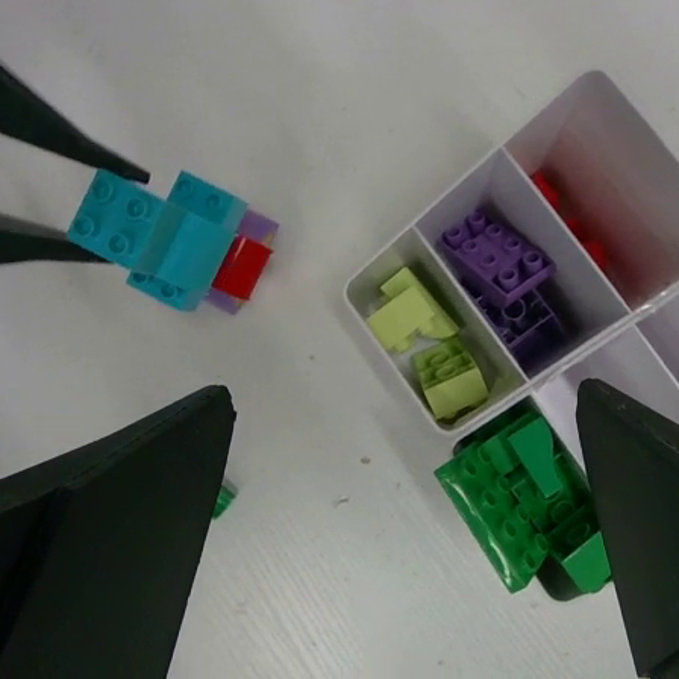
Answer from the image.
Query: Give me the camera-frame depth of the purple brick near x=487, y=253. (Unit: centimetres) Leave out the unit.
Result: 31.0
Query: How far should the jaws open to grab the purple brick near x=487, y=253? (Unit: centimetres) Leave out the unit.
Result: 3.5
